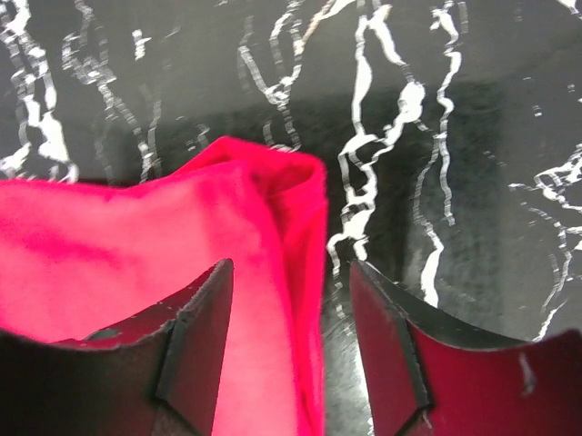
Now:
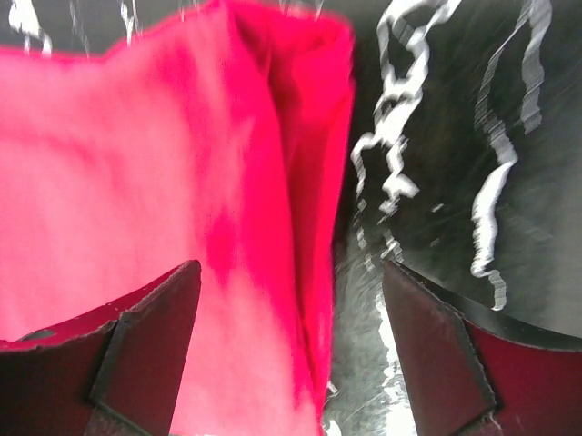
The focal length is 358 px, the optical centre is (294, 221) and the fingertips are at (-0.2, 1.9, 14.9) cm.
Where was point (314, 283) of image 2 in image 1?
[309, 351]
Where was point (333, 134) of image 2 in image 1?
[314, 233]
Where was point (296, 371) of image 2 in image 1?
[297, 427]
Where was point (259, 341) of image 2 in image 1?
[266, 406]
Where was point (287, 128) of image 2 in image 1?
[282, 234]
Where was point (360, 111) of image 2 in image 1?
[332, 218]
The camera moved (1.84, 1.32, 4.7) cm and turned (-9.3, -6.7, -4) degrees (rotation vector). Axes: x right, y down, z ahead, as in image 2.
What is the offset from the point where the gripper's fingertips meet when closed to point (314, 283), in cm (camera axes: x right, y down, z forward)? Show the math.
Match in image 1: (309, 351)
Lens distortion: small
With the camera's turn undone = (309, 351) rotated by (9.3, 6.7, 4) degrees = (343, 291)
Shift in x = 343 - 314 = 29 px
Pixels from centre = 343 - 294 = 49 px
Depth = (focal length * move right - pixels from centre * move ahead) / shift = (358 * 1.84 - 49 * 4.7) / 29 = (658.72 - 230.3) / 29 = 428.42 / 29 = 14.8 cm
Right of the camera = (x - centre x) * depth / focal length = (314 - 294) * 14.8 / 358 = 0.8 cm
Down from the camera = (y - centre y) * depth / focal length = (283 - 221) * 14.8 / 358 = 2.6 cm
Offset = (right, down, depth) - fingertips = (0.8, 2.6, 14.8) - (-0.2, 1.9, 14.9) = (1.0, 0.7, -0.1) cm
Is that point where the fingertips would close? yes
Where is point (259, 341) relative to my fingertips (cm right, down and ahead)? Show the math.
Match in image 1: (266, 406)
Lens distortion: small
With the camera's turn undone = (266, 406) rotated by (9.3, 6.7, 4) degrees = (298, 336)
Shift in x = 298 - 259 = 39 px
Pixels from centre = 298 - 294 = 4 px
Depth = (focal length * move right - pixels from centre * move ahead) / shift = (358 * 1.84 - 4 * 4.7) / 39 = (658.72 - 18.8) / 39 = 639.92 / 39 = 16.4 cm
Right of the camera = (x - centre x) * depth / focal length = (259 - 294) * 16.4 / 358 = -1.6 cm
Down from the camera = (y - centre y) * depth / focal length = (341 - 221) * 16.4 / 358 = 5.5 cm
Offset = (right, down, depth) - fingertips = (-1.6, 5.5, 16.4) - (-0.2, 1.9, 14.9) = (-1.4, 3.6, 1.5) cm
Is that point where the fingertips would close? no
